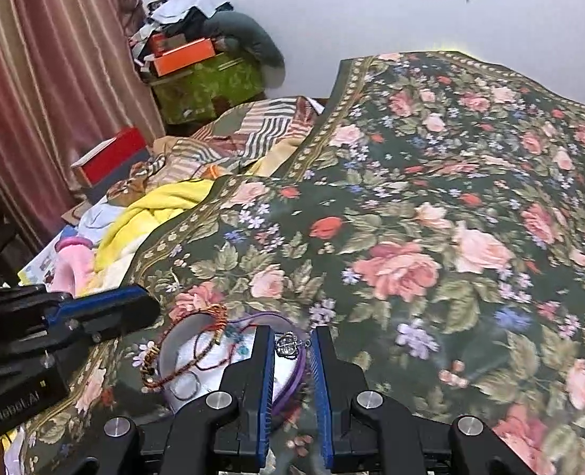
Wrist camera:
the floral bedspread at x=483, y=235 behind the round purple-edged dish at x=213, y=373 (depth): 4.6 cm
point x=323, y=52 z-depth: 145.1 cm
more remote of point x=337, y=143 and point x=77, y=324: point x=337, y=143
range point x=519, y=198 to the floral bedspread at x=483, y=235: 13.2 cm
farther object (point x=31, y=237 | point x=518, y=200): point x=31, y=237
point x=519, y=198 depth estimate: 31.6 cm
